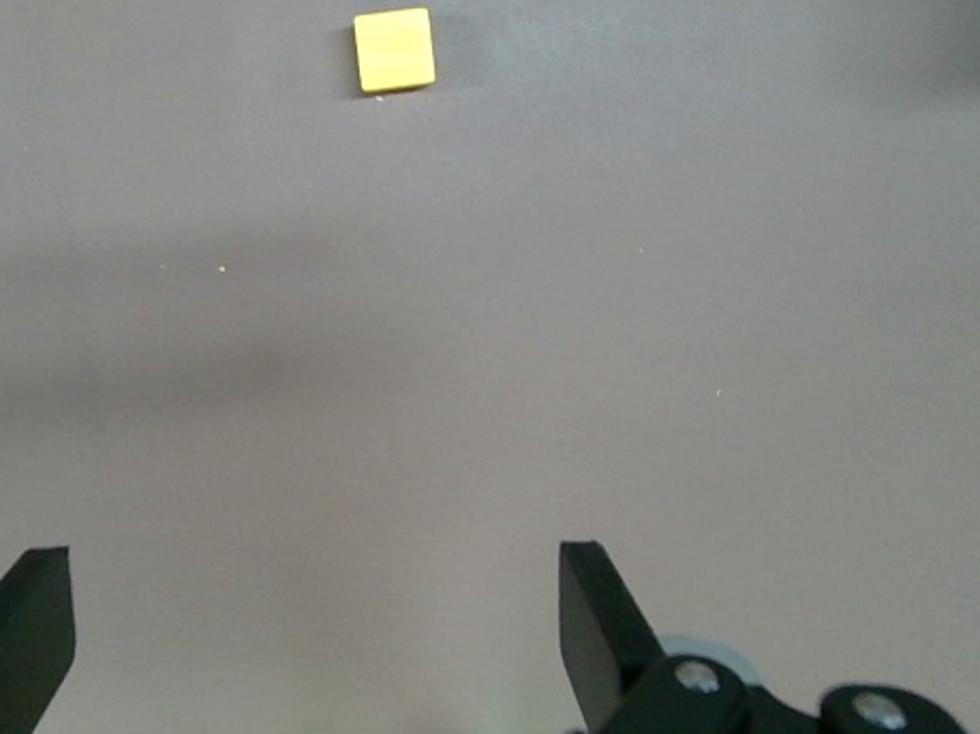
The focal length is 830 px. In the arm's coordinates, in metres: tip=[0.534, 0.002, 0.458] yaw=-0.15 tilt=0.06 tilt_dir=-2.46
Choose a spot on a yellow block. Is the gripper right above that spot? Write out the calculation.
Yellow block: at (392, 41)
Going straight down, the gripper lands at: (374, 240)
Offset right in the picture ≈ 0.015 m
Offset up in the picture ≈ 0.139 m
Picture right, in the arm's axes = (cos(yaw), sin(yaw)) = (cos(-0.15), sin(-0.15)) = (0.989, -0.149)
Picture up, in the arm's axes = (-sin(yaw), cos(yaw)) = (0.149, 0.989)
Move = offset right × picture right + offset up × picture up = 0.015 × (0.989, -0.149) + 0.139 × (0.149, 0.989) = (0.036, 0.135) m
Target = tip + move = (0.534, 0.002) + (0.036, 0.135) = (0.570, 0.137) m
Length of the move = √(0.036² + 0.135²) = 0.140 m
Lined up (within 0.02 m)? 0.140 ≥ 0.02, so no
